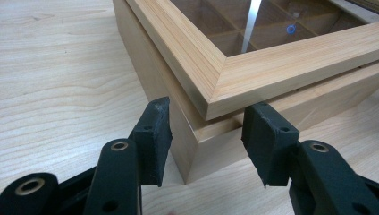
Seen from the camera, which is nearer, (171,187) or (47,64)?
(171,187)

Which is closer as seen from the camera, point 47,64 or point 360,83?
point 360,83

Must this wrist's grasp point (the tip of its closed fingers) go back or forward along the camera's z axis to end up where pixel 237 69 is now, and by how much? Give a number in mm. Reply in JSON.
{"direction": "back", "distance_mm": 23}

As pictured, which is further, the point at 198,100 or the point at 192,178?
the point at 192,178

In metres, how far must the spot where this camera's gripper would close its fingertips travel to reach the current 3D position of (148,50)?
0.07

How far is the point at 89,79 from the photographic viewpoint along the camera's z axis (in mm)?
211

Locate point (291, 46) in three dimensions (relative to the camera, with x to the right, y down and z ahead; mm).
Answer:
(56, -33, 106)

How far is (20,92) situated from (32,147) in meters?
0.07

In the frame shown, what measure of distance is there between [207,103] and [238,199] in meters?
0.11

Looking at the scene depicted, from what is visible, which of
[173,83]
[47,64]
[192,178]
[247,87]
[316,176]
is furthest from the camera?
[47,64]

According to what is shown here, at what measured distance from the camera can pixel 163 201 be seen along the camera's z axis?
0.14m

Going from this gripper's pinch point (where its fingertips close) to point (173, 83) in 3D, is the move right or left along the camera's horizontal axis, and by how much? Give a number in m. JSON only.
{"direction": "left", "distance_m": 0.019}

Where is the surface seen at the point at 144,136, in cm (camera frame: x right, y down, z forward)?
(-1.7, 1.1, 7.2)

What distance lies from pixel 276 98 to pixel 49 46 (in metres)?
0.27

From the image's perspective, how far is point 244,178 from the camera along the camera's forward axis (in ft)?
0.53

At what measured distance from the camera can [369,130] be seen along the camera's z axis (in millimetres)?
207

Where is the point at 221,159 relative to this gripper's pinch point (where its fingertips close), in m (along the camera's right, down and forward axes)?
(0.012, 0.030, 0.023)

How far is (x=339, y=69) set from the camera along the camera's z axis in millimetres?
109

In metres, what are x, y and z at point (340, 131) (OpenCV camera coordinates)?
(0.161, 0.026, 0.202)

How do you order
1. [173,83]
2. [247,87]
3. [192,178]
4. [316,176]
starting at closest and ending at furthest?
[316,176], [247,87], [173,83], [192,178]

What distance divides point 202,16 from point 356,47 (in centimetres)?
14.6

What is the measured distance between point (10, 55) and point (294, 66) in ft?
0.95

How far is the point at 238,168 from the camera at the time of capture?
0.17 meters

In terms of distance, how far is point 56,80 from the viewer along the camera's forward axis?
8.11 inches

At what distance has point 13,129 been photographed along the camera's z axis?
0.17 meters

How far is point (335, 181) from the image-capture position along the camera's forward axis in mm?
52

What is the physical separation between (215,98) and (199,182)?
0.10 m
